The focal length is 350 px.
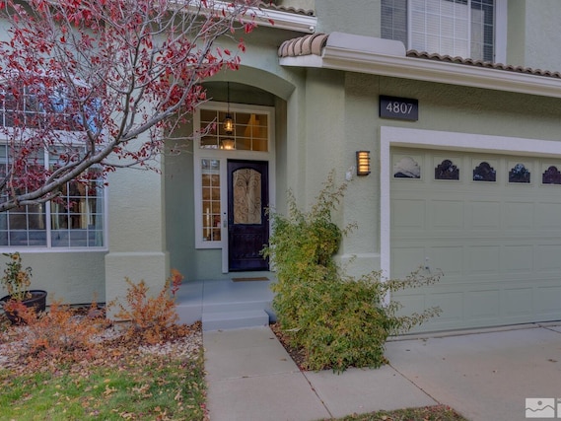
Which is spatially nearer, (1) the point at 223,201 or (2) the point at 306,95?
(2) the point at 306,95

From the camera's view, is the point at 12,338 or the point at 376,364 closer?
the point at 376,364

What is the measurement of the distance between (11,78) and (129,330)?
10.6 ft

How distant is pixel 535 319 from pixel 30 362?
23.7 ft

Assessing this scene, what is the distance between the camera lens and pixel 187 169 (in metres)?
6.96

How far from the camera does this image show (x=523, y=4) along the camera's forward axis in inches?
250

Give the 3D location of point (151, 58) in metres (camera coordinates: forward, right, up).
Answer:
(3.12, -1.15, 1.36)

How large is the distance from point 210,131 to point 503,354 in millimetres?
6133

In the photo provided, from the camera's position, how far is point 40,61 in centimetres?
352

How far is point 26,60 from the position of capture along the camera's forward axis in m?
3.56

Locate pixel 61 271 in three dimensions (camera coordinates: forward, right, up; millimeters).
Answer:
(5909, -3654, -1024)

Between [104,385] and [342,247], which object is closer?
[104,385]

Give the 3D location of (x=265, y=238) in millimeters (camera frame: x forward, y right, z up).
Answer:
(7444, -309, -594)

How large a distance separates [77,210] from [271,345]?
13.5ft

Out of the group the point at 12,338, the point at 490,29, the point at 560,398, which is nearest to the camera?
the point at 560,398

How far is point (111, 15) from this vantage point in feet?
10.7

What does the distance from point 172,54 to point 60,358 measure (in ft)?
12.0

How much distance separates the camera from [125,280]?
199 inches

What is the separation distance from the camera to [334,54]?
4.21 metres

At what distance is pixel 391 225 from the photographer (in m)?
4.98

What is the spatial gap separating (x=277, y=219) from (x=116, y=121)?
2.69m

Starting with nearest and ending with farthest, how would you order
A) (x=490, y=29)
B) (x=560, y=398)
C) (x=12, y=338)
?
(x=560, y=398) → (x=12, y=338) → (x=490, y=29)

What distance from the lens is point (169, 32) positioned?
4.18 m
